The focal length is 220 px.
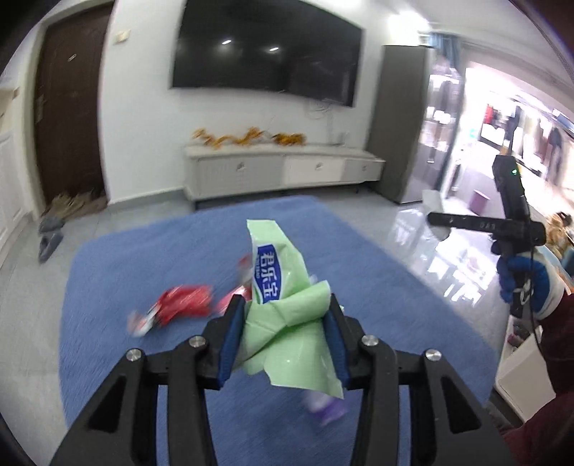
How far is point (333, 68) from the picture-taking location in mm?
1372

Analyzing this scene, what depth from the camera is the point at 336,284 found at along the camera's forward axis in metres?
0.33

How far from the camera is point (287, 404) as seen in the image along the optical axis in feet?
0.58

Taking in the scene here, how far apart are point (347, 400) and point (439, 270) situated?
1.38m

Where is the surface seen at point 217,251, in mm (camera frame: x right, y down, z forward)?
(-110, 17, 353)

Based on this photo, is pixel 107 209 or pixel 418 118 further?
pixel 418 118

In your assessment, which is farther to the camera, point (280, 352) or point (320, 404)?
point (320, 404)

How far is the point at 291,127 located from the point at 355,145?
32.47 inches

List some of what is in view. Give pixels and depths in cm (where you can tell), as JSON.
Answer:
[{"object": "blue rug", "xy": [144, 258], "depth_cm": 31.2}, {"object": "light green tissue wrapper", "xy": [283, 298], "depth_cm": 10.8}, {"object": "small purple scrap", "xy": [325, 409], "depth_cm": 17.3}, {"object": "red wrapper", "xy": [179, 301], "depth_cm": 24.2}, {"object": "wall TV", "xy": [266, 50]}]

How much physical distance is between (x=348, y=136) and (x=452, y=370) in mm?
2280

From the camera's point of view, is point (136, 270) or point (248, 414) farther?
point (136, 270)

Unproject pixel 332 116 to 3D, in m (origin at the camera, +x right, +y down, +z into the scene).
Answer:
(0.435, -1.131, 1.738)

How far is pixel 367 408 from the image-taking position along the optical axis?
4.5 cm

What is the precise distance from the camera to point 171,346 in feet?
0.68

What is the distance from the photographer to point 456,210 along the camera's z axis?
2397mm

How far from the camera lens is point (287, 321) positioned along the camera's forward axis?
3.76 inches

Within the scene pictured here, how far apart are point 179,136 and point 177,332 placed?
1.42 m

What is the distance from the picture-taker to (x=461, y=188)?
9.607 feet
